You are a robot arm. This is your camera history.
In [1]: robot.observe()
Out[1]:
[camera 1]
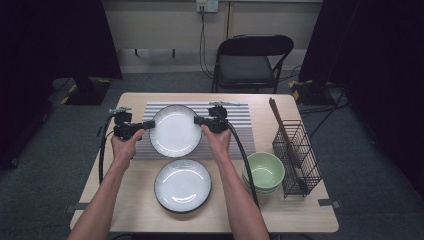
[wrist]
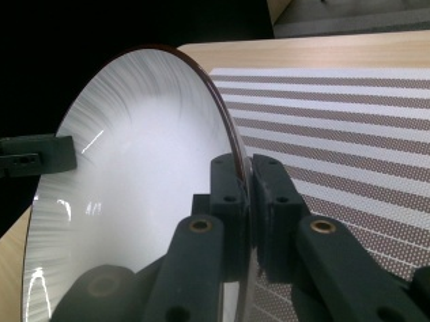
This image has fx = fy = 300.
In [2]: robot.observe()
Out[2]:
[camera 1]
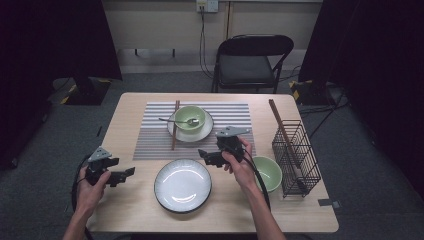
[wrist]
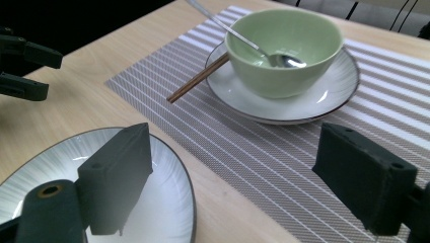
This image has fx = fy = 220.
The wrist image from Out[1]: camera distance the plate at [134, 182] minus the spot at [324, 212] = -0.030 m.
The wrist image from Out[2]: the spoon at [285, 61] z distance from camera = 0.266 m.
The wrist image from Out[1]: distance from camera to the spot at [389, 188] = 0.202 m.
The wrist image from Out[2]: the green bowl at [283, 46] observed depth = 0.290 m.
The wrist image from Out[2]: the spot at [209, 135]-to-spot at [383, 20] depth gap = 1.278 m.
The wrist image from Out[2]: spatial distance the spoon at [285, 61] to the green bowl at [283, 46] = 0.037 m.
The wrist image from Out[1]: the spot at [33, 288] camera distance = 0.185 m.
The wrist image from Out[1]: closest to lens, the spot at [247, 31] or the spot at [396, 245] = The spot at [396, 245].
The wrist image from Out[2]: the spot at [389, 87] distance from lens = 0.269 m.
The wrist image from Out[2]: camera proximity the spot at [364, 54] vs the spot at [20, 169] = The spot at [20, 169].
